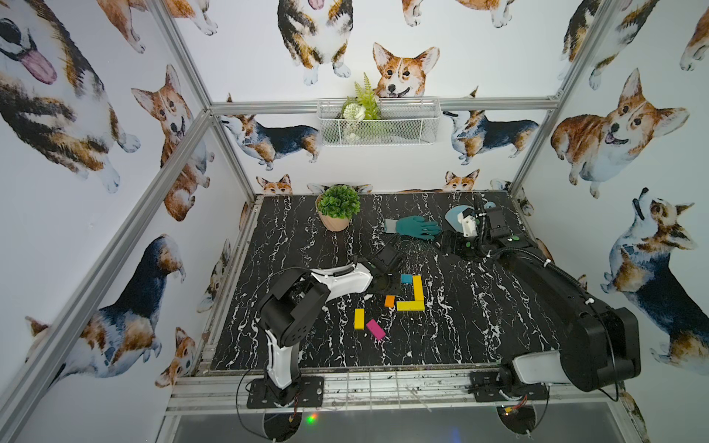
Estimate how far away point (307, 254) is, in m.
1.042
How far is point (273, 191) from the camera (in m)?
1.259
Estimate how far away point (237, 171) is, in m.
1.123
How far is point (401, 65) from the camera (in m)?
0.873
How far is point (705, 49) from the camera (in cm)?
56.0
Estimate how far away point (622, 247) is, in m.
0.752
